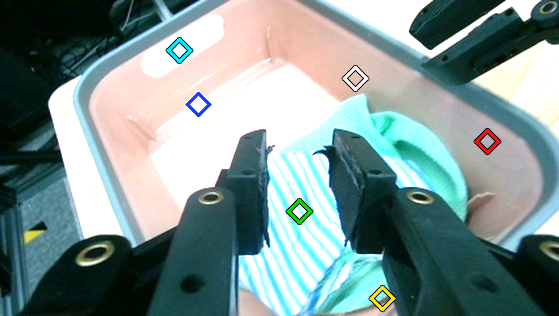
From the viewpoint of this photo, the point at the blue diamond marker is 29.9 centimeters away.
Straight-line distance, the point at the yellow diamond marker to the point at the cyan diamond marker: 26.3 centimeters.
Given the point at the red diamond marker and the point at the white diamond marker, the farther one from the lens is the point at the white diamond marker.
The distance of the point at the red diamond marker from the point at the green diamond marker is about 12.0 centimeters.
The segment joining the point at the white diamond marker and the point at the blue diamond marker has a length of 16.1 centimeters.
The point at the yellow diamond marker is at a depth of 18.5 centimeters.
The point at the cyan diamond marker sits 26.7 centimeters from the camera.
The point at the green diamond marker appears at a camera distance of 19.8 centimeters.
